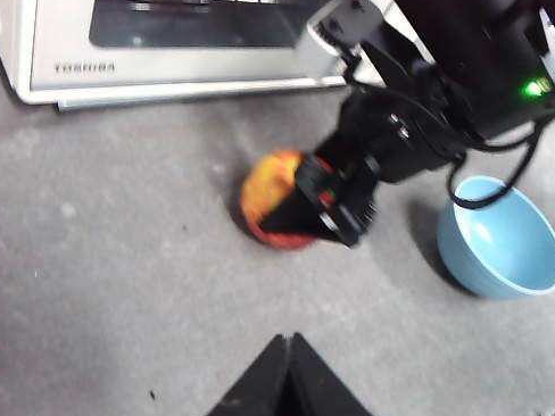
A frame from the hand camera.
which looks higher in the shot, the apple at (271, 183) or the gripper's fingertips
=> The apple at (271, 183).
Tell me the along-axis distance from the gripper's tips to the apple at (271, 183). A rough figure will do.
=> 10 inches.
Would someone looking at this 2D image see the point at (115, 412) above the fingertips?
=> No.
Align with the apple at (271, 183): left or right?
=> Left.
